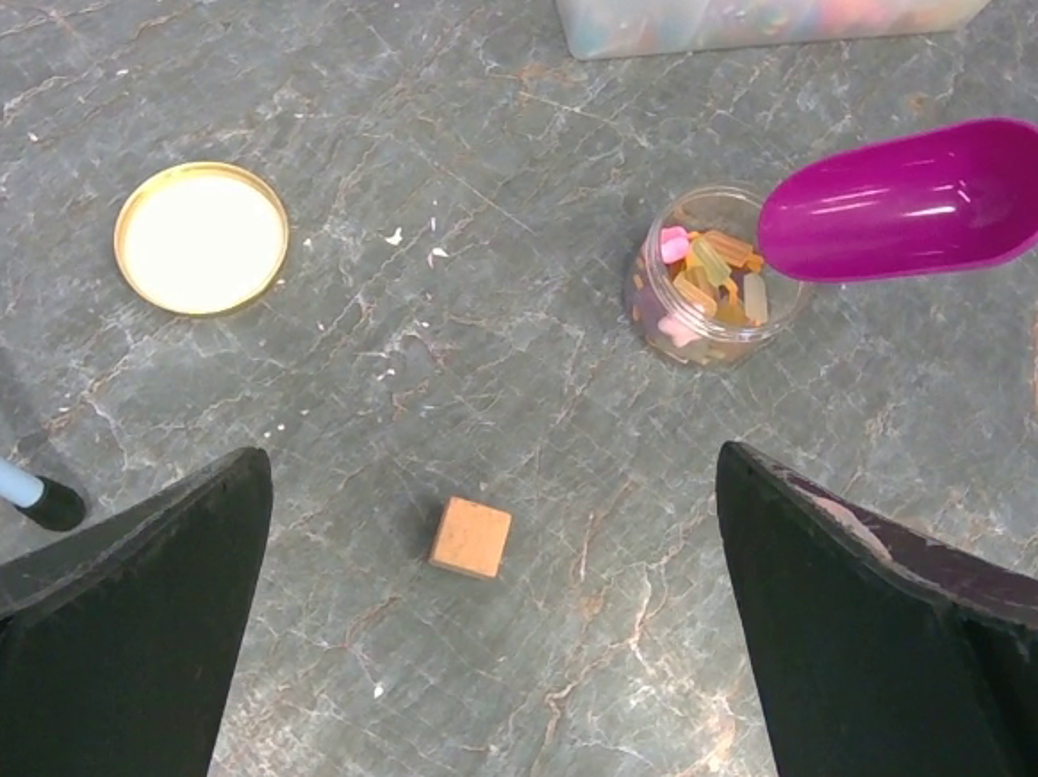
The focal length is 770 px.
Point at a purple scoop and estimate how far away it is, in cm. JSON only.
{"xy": [931, 202], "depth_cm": 32.0}
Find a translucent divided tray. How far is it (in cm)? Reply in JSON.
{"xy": [696, 15], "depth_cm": 45.0}
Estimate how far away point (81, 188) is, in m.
0.402
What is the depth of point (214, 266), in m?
0.397
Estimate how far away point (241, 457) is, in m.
0.134
